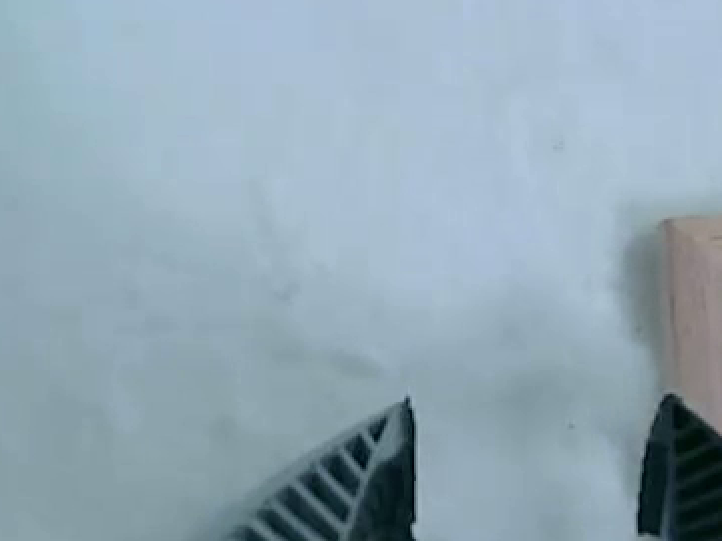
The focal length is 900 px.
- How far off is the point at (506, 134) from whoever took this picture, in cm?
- about 14cm
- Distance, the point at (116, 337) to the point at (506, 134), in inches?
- about 3in
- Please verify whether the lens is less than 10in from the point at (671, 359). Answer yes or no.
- yes
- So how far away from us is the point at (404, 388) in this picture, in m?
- about 0.14m
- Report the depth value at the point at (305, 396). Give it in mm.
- about 138mm
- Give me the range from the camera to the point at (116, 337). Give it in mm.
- about 141mm
